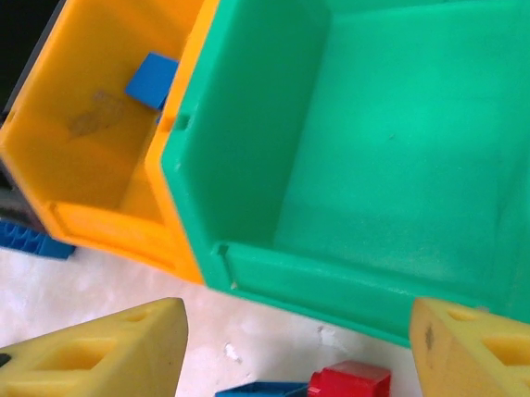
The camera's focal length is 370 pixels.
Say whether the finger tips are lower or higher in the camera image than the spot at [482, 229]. lower
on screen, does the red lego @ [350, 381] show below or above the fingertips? below
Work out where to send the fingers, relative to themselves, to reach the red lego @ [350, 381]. right: 18 millimetres, then down: 45 millimetres, then forward: 13 millimetres
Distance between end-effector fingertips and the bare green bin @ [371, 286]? 37 millimetres
